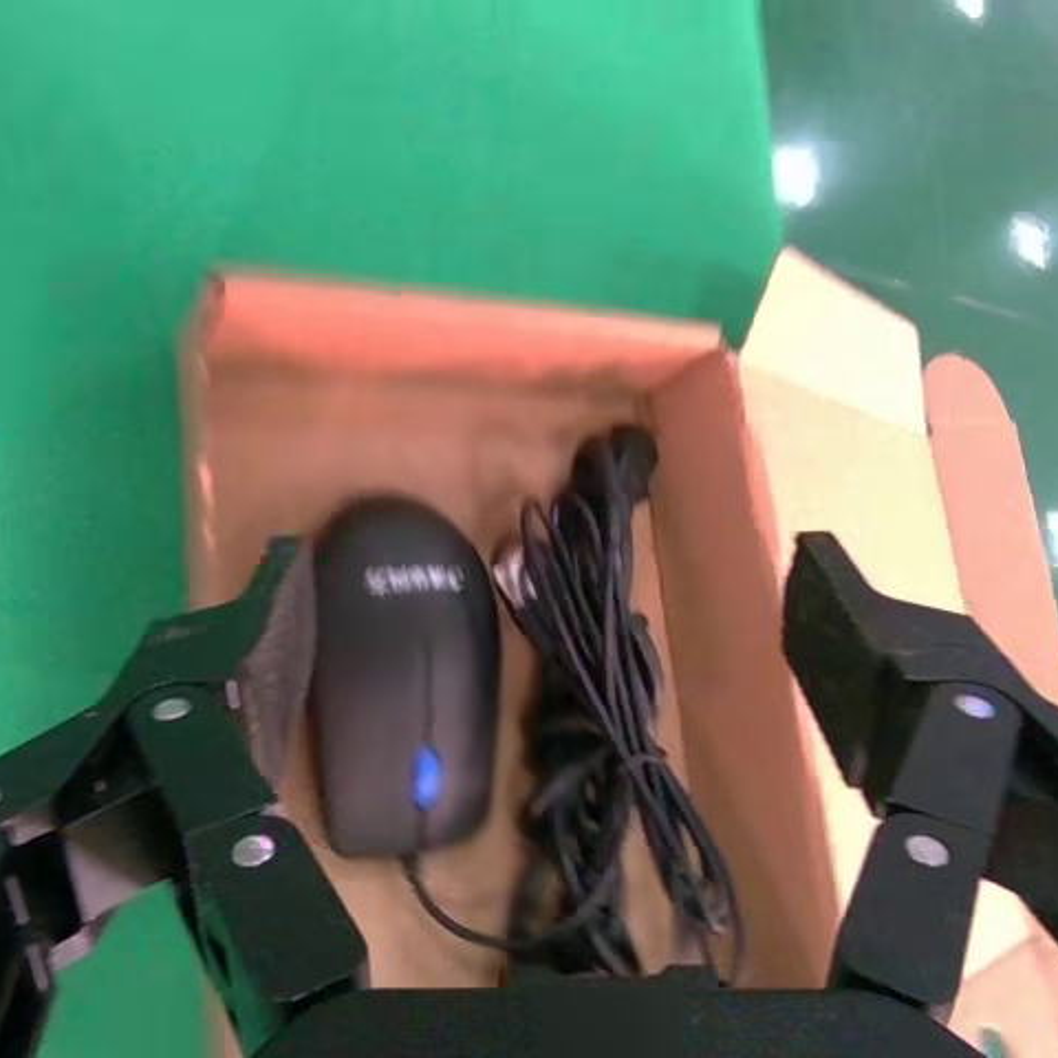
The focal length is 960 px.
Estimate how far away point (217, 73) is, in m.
0.33
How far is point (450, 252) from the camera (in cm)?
35.8
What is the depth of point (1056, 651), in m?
0.46
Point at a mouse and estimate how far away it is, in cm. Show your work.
Location: (408, 633)
Endpoints: (404, 497), (404, 854)
Size in the image = 854 − 497 = 357 px
Physical size ≈ 10.8 cm
Distance = focal length × physical size ÷ size in the image = 960 × 10.8 ÷ 357 = 29.0 cm
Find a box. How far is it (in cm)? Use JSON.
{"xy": [362, 386], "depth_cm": 32.5}
